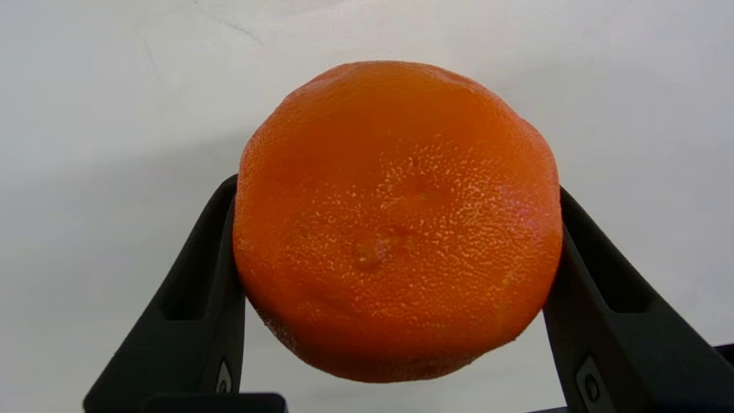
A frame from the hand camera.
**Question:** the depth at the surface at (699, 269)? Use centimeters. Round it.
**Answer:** Around 23 cm

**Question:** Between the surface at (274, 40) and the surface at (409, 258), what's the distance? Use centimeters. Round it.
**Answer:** Around 16 cm

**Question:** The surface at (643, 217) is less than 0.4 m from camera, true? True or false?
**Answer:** True

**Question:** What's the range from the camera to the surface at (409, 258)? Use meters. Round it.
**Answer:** Around 0.07 m

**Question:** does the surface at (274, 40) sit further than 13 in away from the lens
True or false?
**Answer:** False

